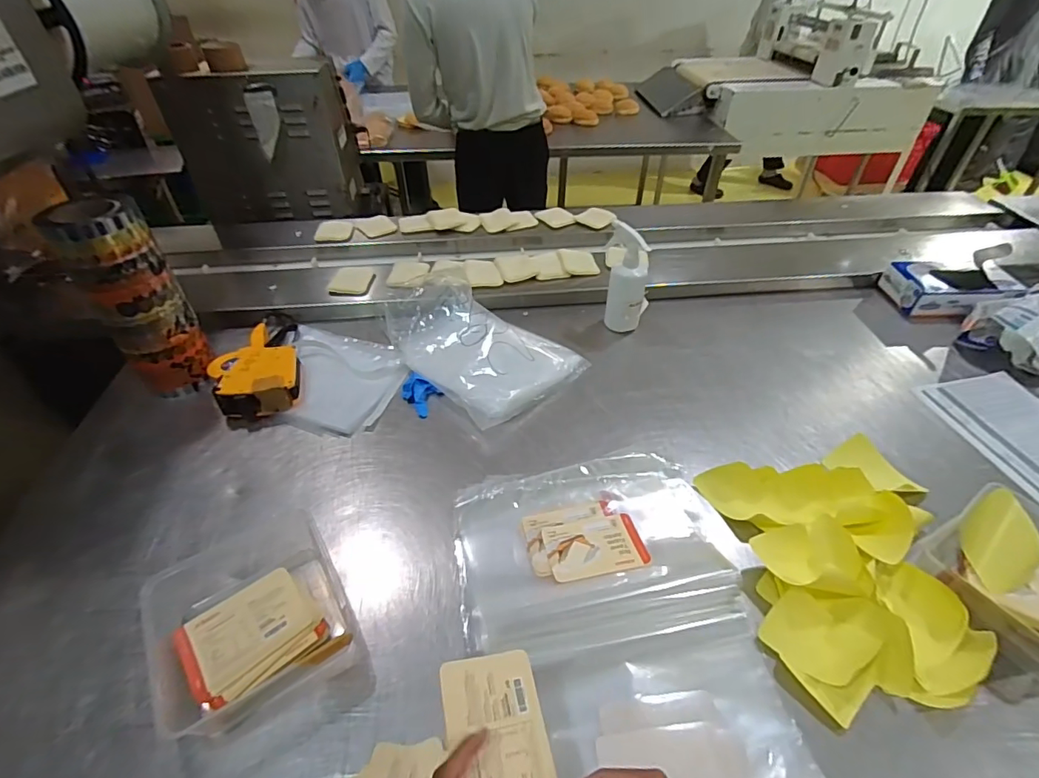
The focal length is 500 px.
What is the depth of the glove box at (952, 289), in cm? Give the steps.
Opposite edges: (879, 289), (1027, 289)
True size ≈ 32.7 cm
Size in pixels = 1027 − 879 = 148 px
Depth = focal length × true size / size in pixels = 500 × 32.7 / 148 = 110.5 cm
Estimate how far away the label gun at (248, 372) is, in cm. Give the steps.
Opposite edges: (220, 410), (296, 350)
True size ≈ 17.9 cm
Size in pixels = √((296 − 220)² + (410 − 350)²) = 97 px
Depth = focal length × true size / size in pixels = 500 × 17.9 / 97 = 92.3 cm
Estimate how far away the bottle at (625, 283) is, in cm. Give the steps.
Opposite edges: (625, 222), (621, 333)
True size ≈ 22.5 cm
Size in pixels = √((625 − 621)² + (333 − 222)²) = 111 px
Depth = focal length × true size / size in pixels = 500 × 22.5 / 111 = 101.4 cm
